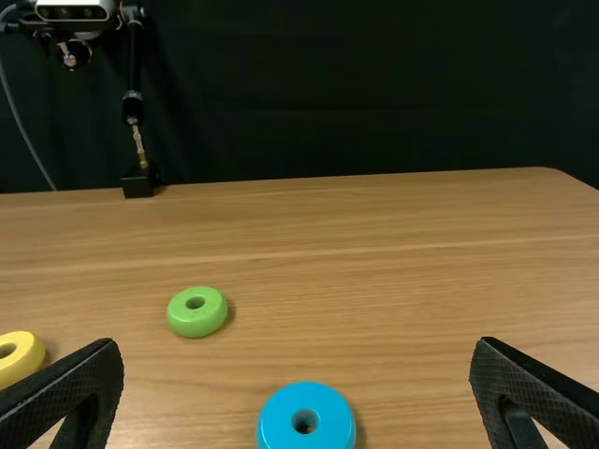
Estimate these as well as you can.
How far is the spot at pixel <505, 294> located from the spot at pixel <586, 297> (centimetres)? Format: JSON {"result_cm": 7.2}
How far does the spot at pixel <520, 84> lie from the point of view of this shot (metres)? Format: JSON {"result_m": 0.649}
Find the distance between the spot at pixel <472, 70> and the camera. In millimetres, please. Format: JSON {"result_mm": 640}
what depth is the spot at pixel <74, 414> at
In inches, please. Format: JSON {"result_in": 3.3}
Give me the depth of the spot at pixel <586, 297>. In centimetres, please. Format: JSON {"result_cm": 33.9}
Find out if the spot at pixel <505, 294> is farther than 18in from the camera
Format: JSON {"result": false}
